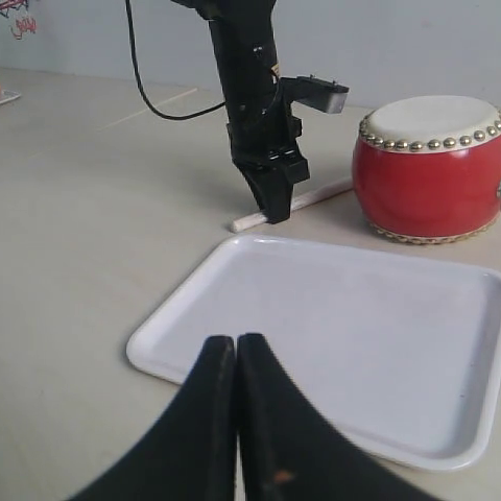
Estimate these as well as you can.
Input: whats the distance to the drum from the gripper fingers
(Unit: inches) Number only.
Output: 14.3
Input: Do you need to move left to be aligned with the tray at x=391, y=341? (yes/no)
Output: No
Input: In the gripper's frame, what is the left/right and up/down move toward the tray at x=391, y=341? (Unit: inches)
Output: right 4.8, down 5.4
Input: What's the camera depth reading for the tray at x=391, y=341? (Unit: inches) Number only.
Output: 15.0
